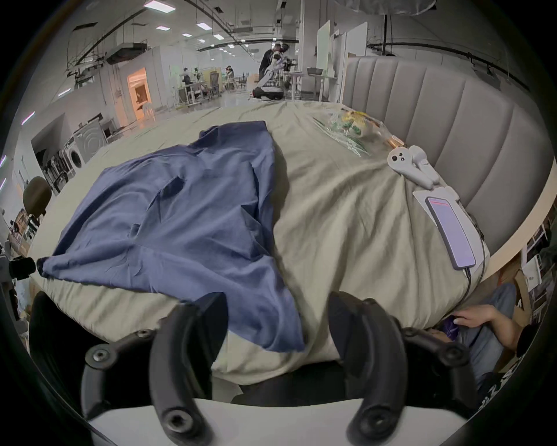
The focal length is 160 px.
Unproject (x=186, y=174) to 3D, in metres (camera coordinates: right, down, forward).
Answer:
(-0.177, -0.092, 0.274)

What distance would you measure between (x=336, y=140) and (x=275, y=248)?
366 mm

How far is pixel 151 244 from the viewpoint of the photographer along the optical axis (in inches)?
7.19

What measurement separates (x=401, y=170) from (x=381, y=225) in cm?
20.4

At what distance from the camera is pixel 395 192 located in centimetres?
26.2

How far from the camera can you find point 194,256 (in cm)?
17.5

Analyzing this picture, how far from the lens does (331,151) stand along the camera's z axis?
0.352m

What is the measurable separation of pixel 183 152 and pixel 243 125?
0.574 ft

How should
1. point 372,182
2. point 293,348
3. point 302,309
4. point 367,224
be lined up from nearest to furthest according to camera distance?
point 293,348 < point 302,309 < point 367,224 < point 372,182

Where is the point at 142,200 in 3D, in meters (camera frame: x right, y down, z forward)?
(-0.262, -0.044, 0.245)

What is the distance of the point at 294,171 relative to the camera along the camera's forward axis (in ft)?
0.961

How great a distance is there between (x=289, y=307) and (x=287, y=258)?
0.193ft

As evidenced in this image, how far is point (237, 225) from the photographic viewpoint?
19.1 cm

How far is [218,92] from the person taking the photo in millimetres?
4415

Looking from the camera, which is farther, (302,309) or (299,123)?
(299,123)

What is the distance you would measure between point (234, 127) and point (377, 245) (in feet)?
1.381

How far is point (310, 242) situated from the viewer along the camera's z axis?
0.645 ft

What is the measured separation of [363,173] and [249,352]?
0.342 meters

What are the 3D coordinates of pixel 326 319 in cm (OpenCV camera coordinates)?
(4.7, 9.5, 13.9)

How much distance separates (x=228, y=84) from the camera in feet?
14.546

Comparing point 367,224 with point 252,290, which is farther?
point 367,224

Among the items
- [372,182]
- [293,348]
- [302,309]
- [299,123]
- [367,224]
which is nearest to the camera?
[293,348]

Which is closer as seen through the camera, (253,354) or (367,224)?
(253,354)
